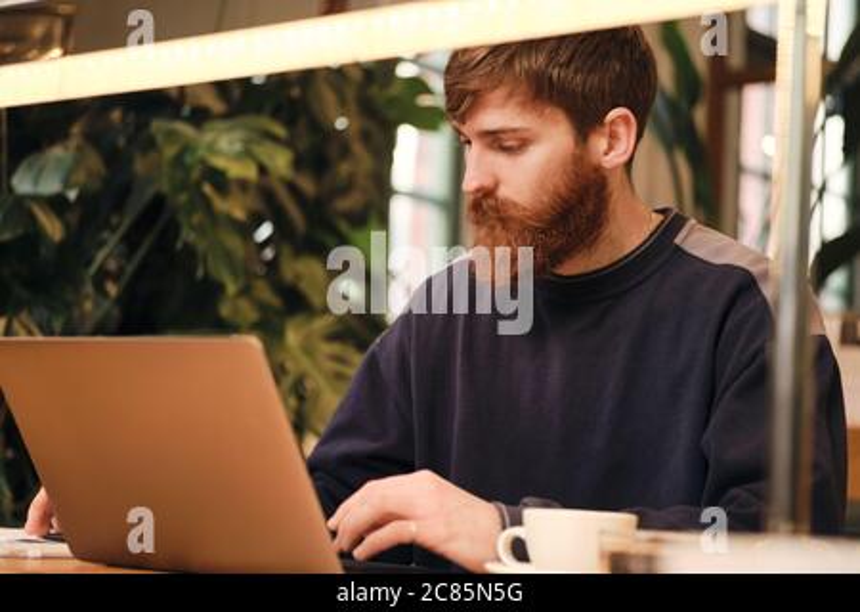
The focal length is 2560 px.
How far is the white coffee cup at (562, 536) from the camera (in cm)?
198.1
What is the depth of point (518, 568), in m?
1.961
